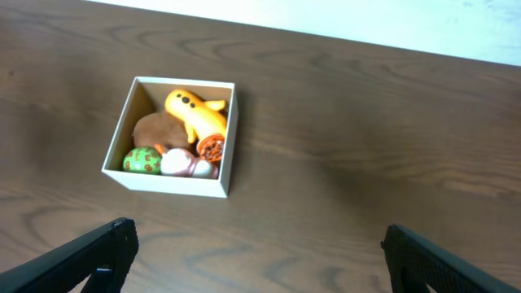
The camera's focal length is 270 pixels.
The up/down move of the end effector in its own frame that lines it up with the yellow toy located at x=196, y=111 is 72 millimeters down.
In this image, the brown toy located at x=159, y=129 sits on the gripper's left.
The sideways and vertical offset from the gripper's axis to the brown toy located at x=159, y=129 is 172 millimeters left and 92 millimeters down.
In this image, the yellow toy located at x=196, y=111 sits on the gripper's left.
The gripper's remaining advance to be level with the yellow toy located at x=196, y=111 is 390 millimeters.
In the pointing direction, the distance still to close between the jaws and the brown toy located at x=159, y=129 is 354 millimeters.
